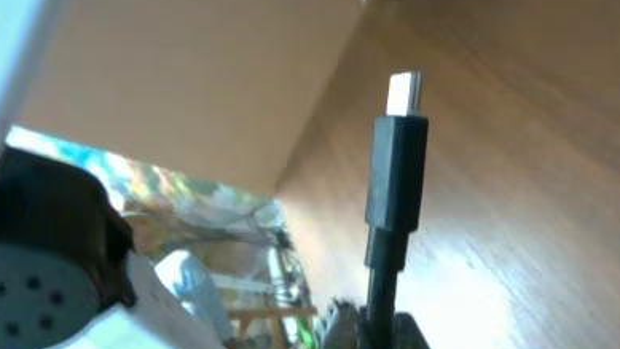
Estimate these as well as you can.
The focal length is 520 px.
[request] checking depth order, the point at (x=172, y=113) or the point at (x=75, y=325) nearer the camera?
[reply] The point at (x=75, y=325)
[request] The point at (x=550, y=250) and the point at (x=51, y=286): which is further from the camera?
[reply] The point at (x=550, y=250)
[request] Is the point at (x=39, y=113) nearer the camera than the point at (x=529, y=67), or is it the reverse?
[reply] The point at (x=529, y=67)
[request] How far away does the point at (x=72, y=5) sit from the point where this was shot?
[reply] 28.9 inches
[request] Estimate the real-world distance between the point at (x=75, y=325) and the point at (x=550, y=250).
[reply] 13.1 inches
